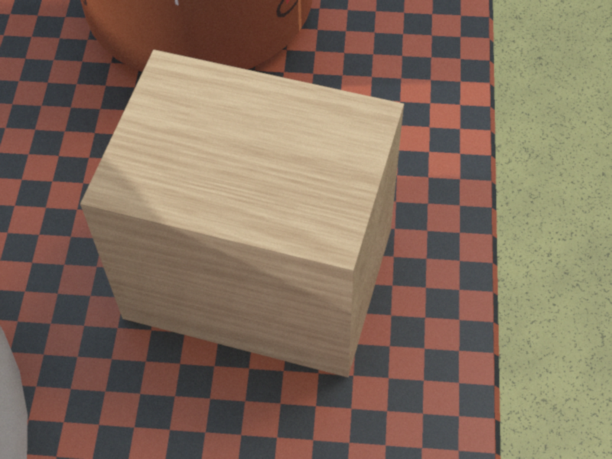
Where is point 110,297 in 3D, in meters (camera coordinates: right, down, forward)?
(-0.061, 0.021, 0.324)

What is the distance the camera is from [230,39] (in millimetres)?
347

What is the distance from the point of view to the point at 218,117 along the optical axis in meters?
0.278

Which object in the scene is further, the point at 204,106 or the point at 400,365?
the point at 400,365

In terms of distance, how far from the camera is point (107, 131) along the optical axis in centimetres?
35.7

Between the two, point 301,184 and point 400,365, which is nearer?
point 301,184

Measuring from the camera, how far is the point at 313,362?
30.6 cm

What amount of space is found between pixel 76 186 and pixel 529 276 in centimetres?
99.9

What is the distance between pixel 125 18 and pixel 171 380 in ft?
0.393

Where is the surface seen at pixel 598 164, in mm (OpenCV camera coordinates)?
(383, -86, 1364)

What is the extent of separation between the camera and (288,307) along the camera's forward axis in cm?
28.0

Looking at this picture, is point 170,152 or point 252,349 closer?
point 170,152

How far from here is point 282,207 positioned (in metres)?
0.263

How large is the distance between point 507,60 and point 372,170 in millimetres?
1239

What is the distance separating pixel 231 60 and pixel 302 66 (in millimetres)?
29

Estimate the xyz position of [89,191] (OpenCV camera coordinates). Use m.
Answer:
(-0.055, -0.010, 0.266)

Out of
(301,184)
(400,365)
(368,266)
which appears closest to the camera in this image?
(301,184)

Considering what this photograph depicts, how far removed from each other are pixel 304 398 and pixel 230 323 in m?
0.031

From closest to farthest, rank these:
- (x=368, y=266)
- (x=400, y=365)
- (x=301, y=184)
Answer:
(x=301, y=184)
(x=368, y=266)
(x=400, y=365)

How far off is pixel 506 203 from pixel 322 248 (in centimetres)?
110.8

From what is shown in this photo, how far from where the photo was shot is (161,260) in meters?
0.278

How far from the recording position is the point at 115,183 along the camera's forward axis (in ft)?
0.877

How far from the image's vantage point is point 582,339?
4.047 feet
